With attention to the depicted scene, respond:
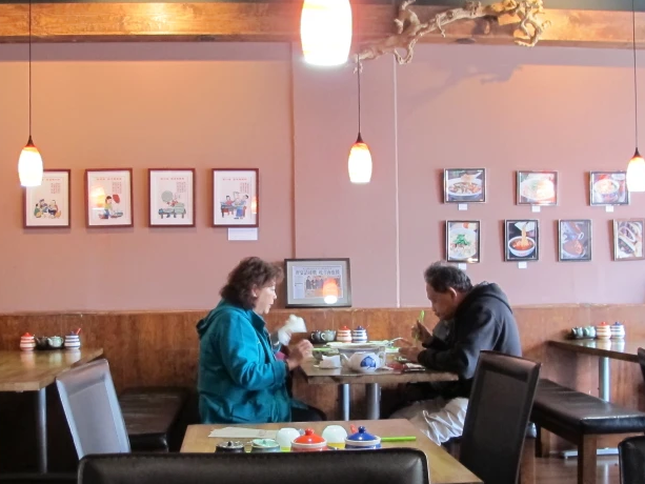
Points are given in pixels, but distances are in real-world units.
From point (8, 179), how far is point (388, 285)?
2.91m

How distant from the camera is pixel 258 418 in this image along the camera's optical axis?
343cm

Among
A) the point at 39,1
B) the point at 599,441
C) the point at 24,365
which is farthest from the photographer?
the point at 39,1

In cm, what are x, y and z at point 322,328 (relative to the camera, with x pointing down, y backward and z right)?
(63, -529, 0)

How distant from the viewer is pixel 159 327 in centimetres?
523

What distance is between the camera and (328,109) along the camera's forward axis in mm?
5484

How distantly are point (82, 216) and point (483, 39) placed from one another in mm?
3273

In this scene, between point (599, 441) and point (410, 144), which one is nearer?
point (599, 441)

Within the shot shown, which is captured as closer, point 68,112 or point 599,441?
point 599,441

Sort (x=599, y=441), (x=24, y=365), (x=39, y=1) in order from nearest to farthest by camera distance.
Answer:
(x=599, y=441)
(x=24, y=365)
(x=39, y=1)

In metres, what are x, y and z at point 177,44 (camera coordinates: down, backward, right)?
(-1.48, -5.47, -1.09)

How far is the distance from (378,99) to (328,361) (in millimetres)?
2342

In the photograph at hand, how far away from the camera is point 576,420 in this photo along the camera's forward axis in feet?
12.1

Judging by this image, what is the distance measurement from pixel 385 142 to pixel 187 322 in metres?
1.98

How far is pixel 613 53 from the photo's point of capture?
5.76 m

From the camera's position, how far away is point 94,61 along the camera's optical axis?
214 inches

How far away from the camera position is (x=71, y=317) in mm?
5209

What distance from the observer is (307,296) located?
5398 millimetres

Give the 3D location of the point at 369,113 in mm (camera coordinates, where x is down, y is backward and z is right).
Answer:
(-973, -5503, 358)

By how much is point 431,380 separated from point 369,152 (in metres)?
2.06

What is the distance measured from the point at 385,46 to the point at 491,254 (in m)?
1.76

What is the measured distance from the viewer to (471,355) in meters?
3.63

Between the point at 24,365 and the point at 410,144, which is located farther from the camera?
the point at 410,144
